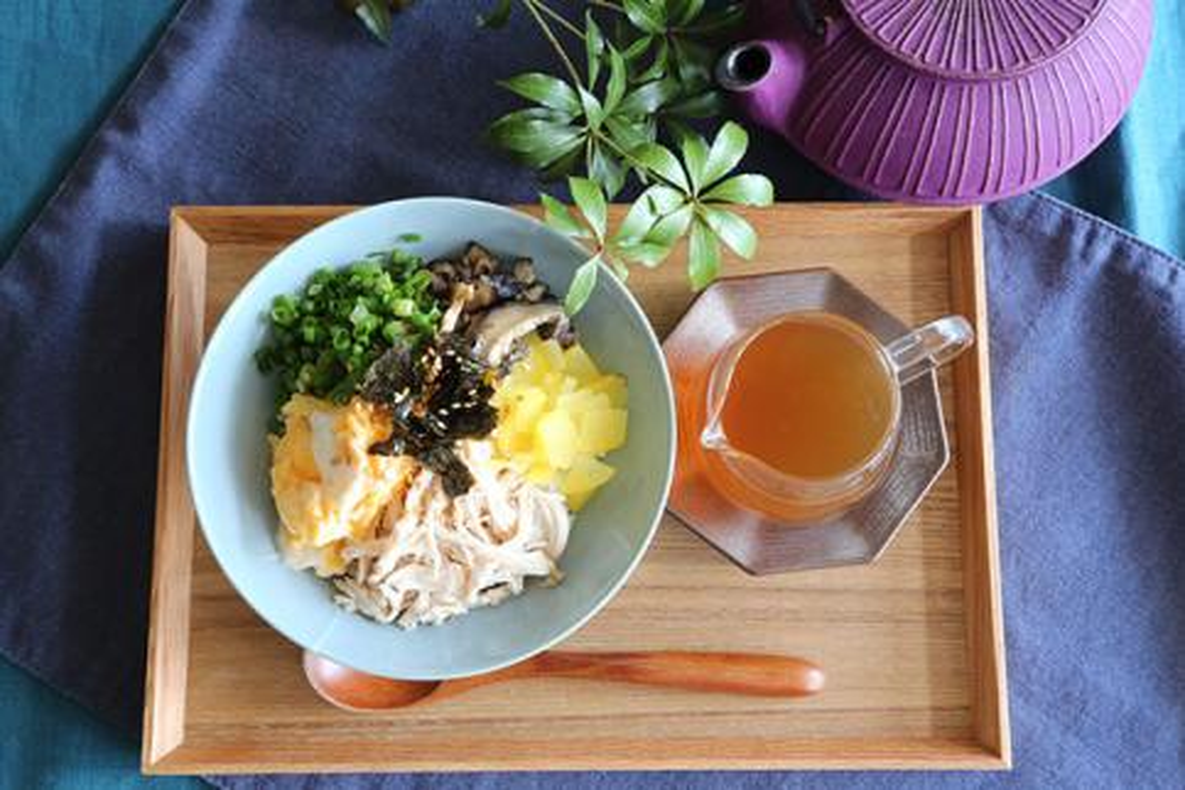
[request] How far back from the lens is the wooden serving tray? Report lengths in centimetres.
[reply] 78.6
[request] the depth at the sliced mushroom at (511, 327)? Report lengths in centimetres.
[reply] 74.7
[request] Camera-to-wooden spoon range? Report lengths in centimetres.
[reply] 77.5
[request] How far into the scene is the scrambled egg, counting from the camera? Report lengths in centimetres.
[reply] 72.2
